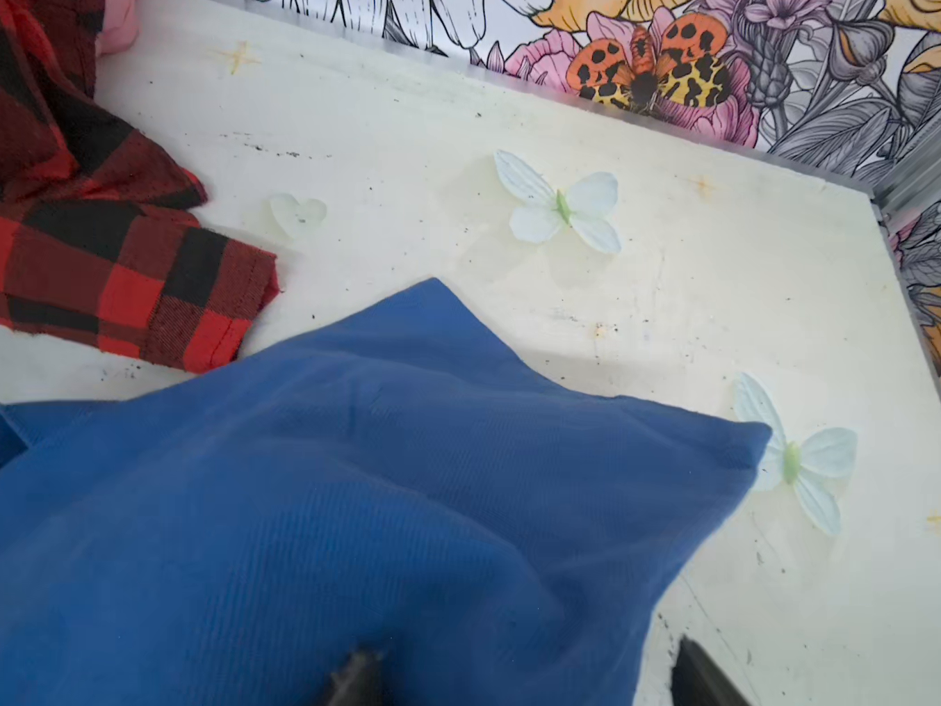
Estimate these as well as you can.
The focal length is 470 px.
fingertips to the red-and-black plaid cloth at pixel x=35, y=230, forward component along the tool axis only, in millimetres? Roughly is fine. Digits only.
172
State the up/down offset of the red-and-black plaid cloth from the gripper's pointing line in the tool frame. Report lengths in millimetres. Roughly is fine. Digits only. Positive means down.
-56
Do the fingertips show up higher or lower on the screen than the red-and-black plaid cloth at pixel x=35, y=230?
lower
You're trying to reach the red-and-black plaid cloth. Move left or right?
left
